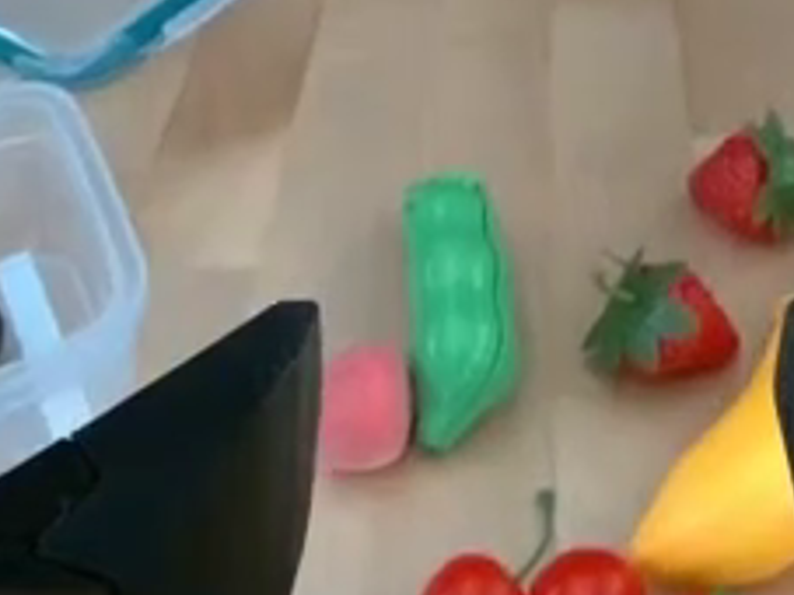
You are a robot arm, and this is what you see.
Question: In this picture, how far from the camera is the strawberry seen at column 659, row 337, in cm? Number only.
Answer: 29.5

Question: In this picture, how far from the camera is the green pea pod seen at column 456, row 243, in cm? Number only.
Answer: 32.0

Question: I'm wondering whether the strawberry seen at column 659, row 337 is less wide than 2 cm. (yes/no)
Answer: No.

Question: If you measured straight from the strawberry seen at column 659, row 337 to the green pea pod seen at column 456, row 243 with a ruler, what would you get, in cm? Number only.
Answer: 6.2

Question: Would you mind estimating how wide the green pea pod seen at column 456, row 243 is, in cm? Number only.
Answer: 2.7

